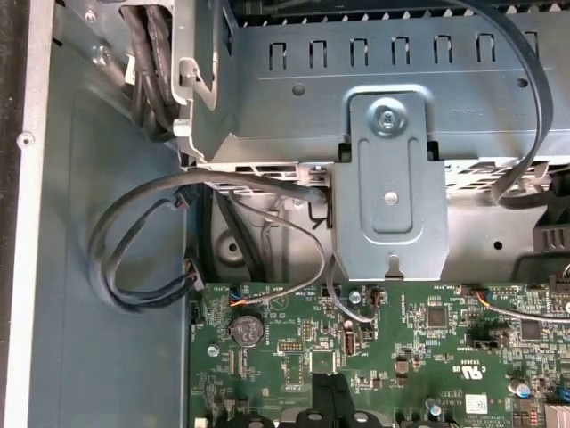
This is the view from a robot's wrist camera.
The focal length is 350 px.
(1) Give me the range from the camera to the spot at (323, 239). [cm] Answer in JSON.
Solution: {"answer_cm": 24.8}
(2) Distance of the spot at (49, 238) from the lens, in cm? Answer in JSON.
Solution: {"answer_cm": 11.3}
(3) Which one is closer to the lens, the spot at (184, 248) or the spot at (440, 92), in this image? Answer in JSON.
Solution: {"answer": "spot at (440, 92)"}
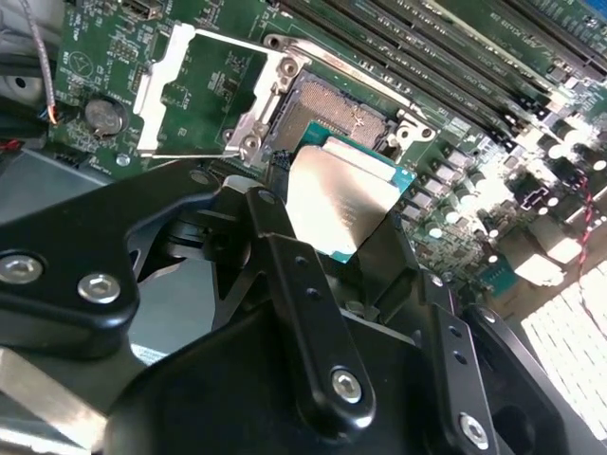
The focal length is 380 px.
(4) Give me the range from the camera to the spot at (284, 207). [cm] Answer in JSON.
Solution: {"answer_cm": 11.3}
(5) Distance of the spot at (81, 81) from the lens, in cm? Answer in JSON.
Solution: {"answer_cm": 19.9}
